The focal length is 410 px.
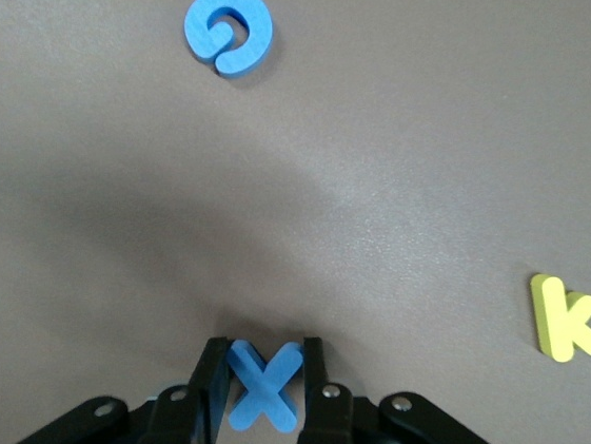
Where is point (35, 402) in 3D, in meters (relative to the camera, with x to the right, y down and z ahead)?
(-0.099, 0.069, 0.154)

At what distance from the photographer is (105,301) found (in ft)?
0.507

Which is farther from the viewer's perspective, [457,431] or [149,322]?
[149,322]

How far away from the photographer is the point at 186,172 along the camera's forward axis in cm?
15.5

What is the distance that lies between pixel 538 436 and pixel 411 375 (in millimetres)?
58

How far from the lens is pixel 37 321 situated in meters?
0.153

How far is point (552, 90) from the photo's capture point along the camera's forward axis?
0.529 ft

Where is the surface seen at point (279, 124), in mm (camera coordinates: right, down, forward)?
(-6, -37, 156)

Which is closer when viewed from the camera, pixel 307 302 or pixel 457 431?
pixel 457 431

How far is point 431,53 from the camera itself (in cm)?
15.8

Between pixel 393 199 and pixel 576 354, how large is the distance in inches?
3.86

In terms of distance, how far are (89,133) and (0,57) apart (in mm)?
43

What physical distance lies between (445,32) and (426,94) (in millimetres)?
26

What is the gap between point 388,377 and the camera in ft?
0.530

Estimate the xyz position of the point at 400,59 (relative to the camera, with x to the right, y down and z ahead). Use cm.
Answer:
(4.1, -6.3, 15.8)

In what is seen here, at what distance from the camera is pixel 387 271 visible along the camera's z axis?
0.160m

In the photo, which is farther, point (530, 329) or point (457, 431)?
point (530, 329)

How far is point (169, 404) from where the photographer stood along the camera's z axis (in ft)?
0.374

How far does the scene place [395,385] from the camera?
162 mm

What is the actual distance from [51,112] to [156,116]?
0.040 m

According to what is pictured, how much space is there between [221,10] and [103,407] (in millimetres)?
137
